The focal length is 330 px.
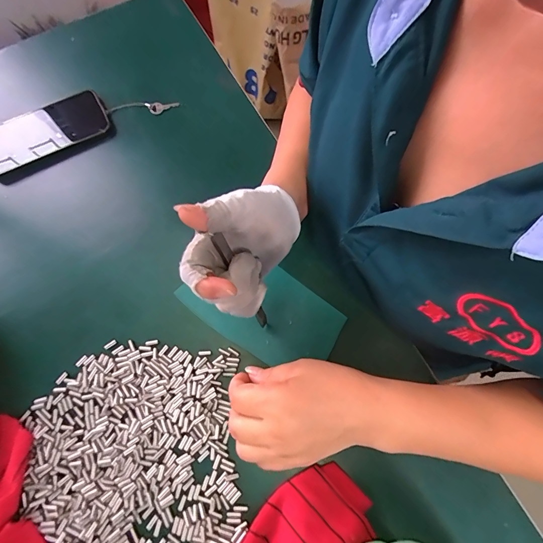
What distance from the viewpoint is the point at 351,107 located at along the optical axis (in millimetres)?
245

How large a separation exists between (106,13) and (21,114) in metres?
0.204

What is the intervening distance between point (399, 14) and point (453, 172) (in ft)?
0.295

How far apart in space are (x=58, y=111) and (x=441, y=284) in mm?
500

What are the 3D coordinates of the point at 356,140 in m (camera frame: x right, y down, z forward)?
(0.062, -0.096, 0.241)

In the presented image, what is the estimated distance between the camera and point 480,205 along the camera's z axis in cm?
17.2

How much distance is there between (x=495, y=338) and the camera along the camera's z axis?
0.701 feet

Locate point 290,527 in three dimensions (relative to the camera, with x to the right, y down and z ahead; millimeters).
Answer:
(17, 228, 295)

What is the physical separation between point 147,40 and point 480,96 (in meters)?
0.503

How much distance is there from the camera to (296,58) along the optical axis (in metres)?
0.897

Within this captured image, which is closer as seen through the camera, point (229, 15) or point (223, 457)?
point (223, 457)

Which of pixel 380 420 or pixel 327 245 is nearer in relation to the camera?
pixel 380 420

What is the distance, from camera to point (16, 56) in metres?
0.475

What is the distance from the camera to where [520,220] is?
15.4 cm

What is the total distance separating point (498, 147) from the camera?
0.166 m

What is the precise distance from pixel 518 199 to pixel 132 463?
1.219 feet

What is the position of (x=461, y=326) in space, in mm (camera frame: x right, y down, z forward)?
(129, 37, 224)

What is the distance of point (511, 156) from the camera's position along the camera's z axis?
0.533ft

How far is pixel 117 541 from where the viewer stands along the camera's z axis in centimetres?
30.3

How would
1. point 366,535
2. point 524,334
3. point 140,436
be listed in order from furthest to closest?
point 140,436, point 366,535, point 524,334

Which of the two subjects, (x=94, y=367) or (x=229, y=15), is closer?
(x=94, y=367)

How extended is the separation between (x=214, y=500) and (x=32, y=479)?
0.173 metres

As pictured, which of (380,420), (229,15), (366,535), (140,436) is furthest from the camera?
(229,15)
